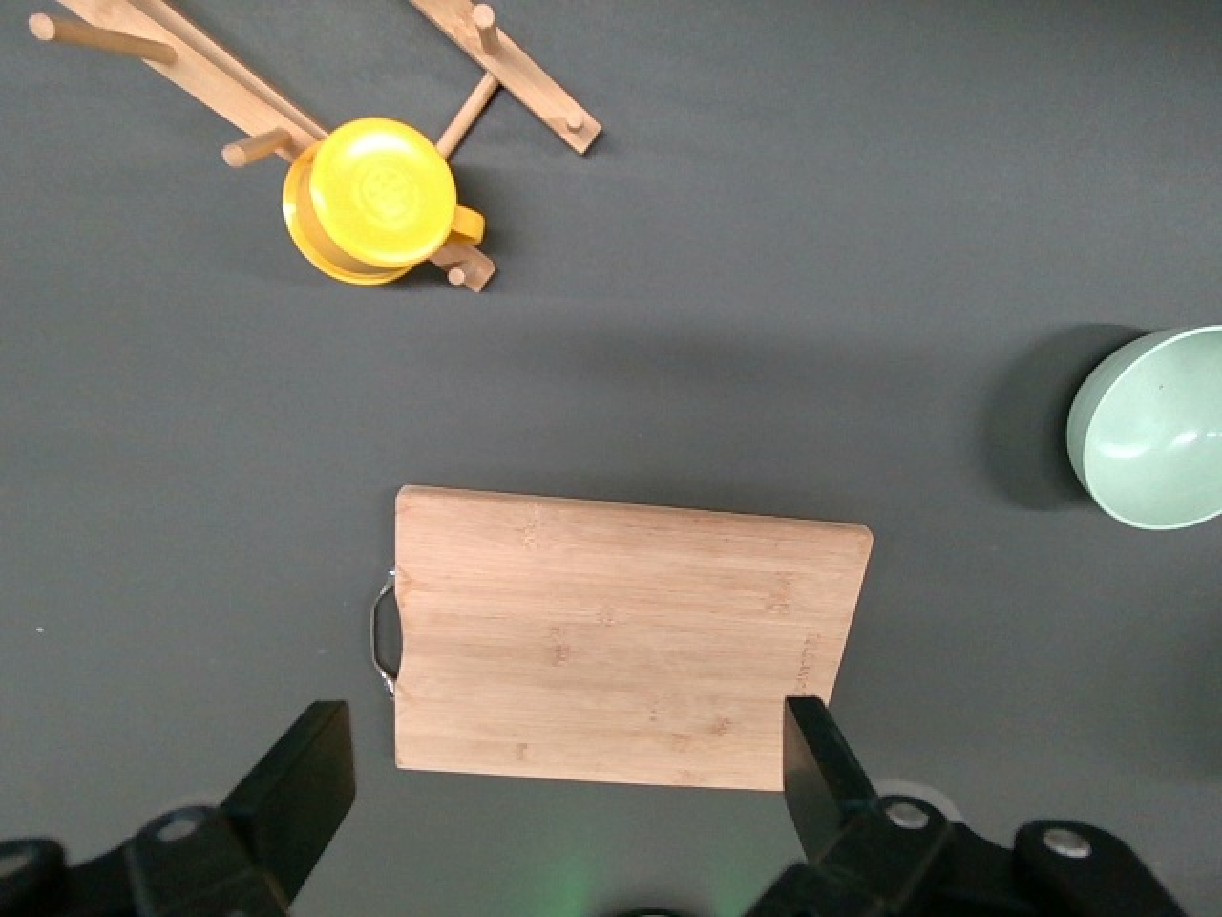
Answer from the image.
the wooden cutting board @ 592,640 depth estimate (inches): 21
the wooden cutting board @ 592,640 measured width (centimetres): 33
